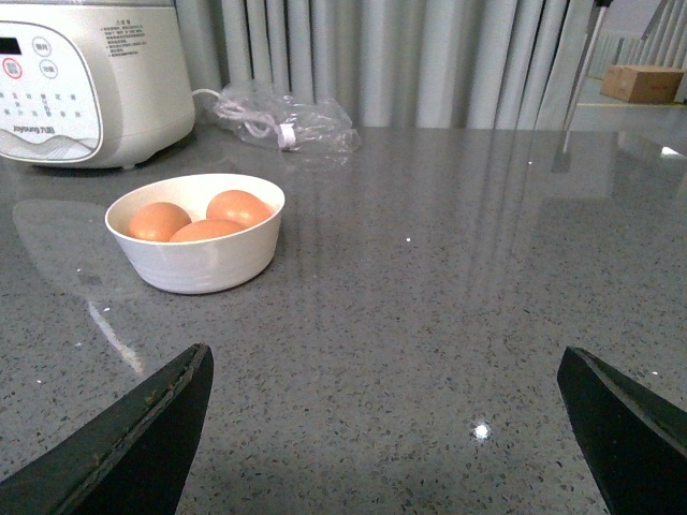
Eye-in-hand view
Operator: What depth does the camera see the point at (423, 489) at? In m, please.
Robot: roughly 0.172 m
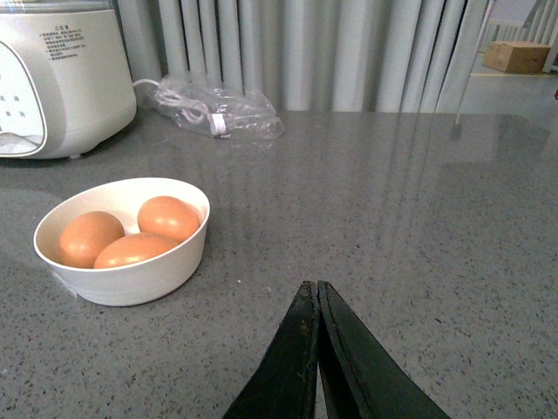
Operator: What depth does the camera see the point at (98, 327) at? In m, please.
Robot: roughly 0.227 m
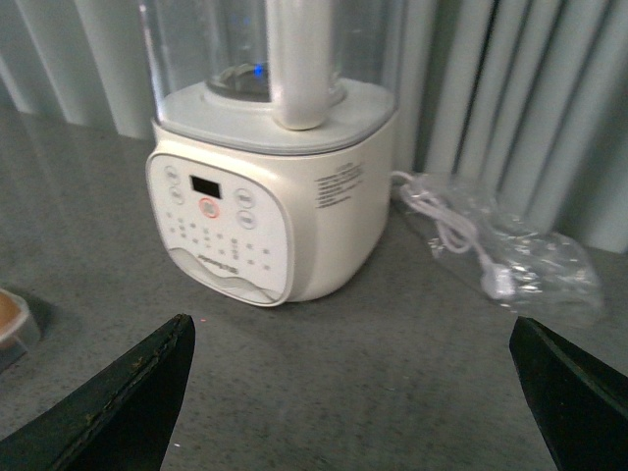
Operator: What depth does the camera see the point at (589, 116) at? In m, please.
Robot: roughly 0.401 m
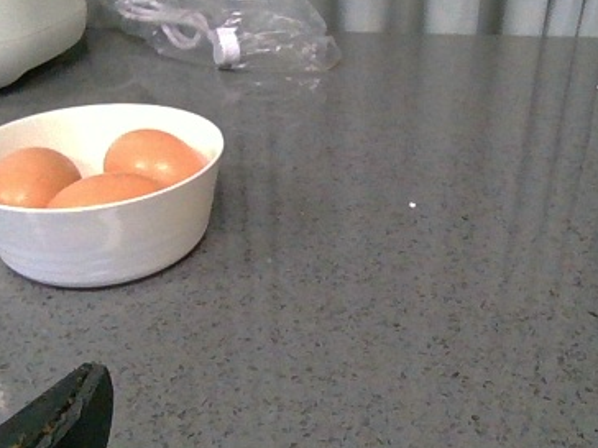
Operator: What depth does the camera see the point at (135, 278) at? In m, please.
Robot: roughly 0.285 m
